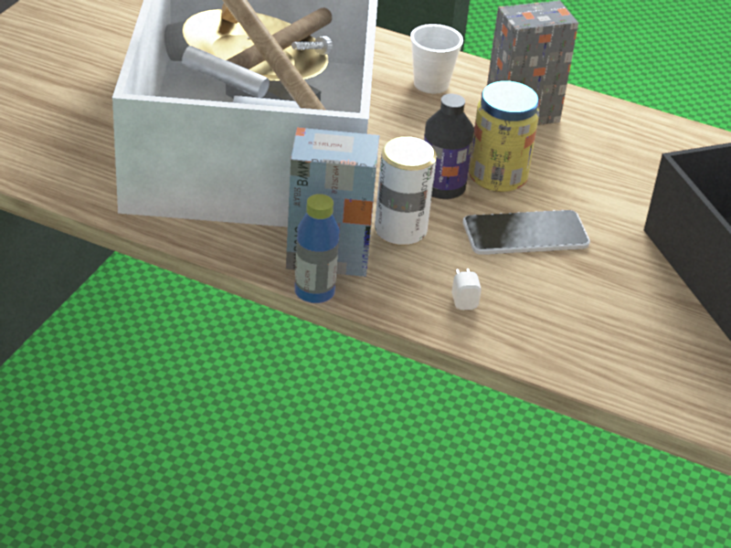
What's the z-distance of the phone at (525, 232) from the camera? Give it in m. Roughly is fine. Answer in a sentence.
It's 1.8 m away.
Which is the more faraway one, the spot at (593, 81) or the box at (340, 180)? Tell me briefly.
The spot at (593, 81).
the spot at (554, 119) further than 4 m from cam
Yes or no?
no
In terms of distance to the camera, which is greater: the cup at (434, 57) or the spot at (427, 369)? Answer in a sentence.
The spot at (427, 369) is the more distant one.
